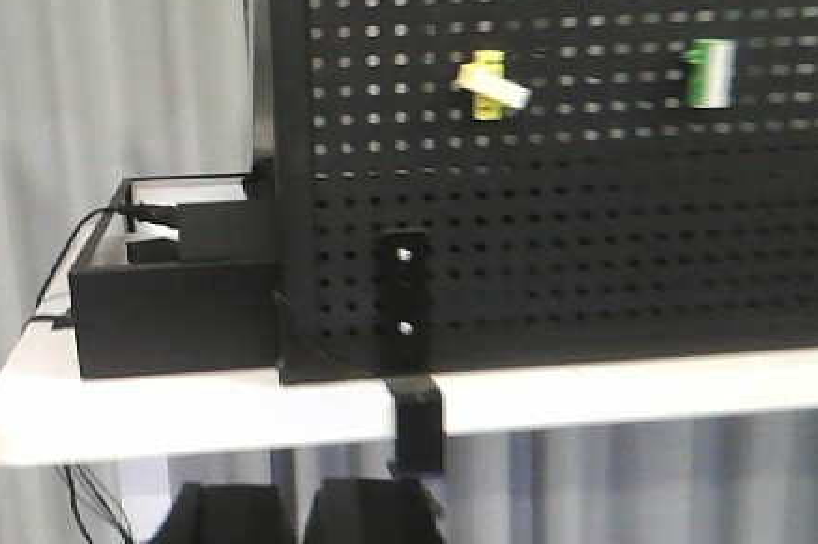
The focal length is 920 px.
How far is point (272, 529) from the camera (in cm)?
10.1
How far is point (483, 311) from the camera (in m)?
0.565
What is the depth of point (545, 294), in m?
0.566
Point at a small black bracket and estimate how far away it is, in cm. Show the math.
Position in the image: (401, 247)
Edge pixels: (379, 355), (428, 351)
Size in the image = sqrt((428 - 379)^2 + (355 - 351)^2) = 49 px
True size: about 3.0 cm
Distance from the camera = focal length * true size / size in the image = 920 * 3.0 / 49 = 56.3 cm
